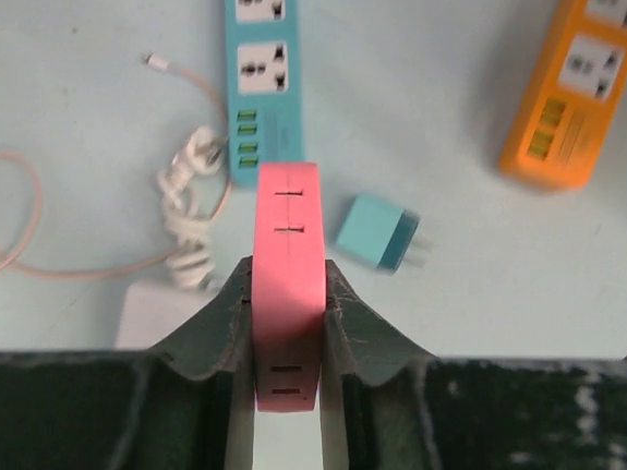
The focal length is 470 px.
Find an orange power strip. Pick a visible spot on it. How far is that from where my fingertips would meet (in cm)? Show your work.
Where the fingertips would meet: at (292, 269), depth ≈ 14.9 cm
Orange power strip: at (607, 5), depth ≈ 30.1 cm
Forward = object depth - fingertip depth = 30.1 - 14.9 = 15.2 cm
Right of the fingertips ≈ 20.3 cm
Down from the fingertips ≈ -15.1 cm
Straight-line distance = √(forward² + right² + down²) = √(15.2² + 20.3² + (-15.1)²) = 29.5 cm
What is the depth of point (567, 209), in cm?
32.7
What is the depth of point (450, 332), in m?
0.327
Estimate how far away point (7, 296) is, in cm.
34.7
